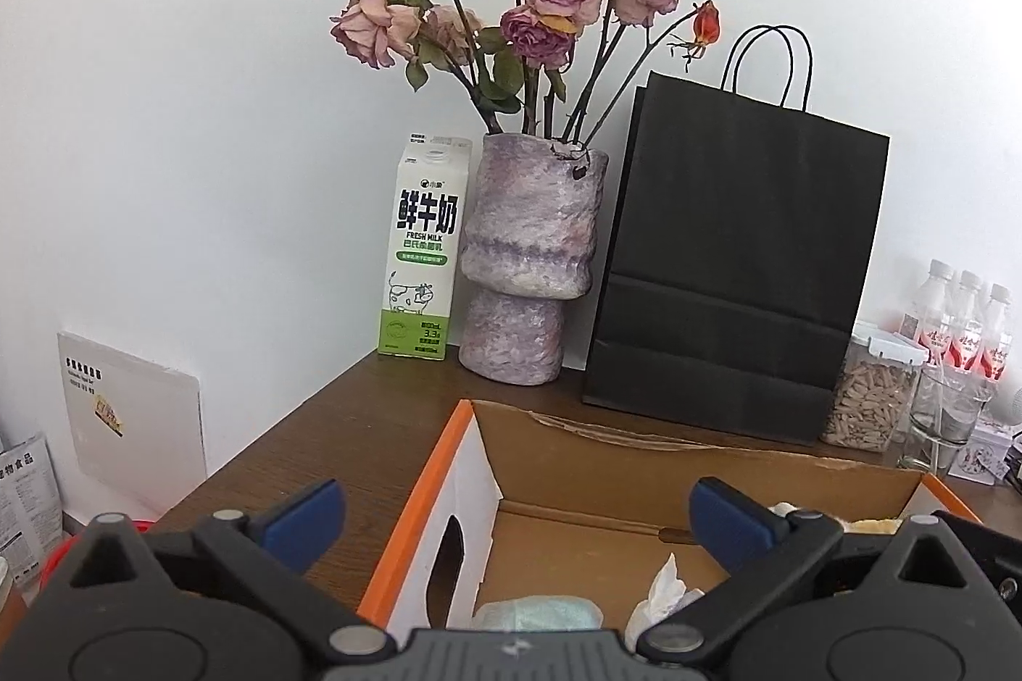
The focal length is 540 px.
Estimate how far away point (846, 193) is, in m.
0.433
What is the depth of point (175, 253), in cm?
70.0
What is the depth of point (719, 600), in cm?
6.7
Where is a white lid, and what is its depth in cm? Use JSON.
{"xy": [886, 345], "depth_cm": 46.1}
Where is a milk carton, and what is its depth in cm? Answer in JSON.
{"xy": [435, 166], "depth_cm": 51.6}
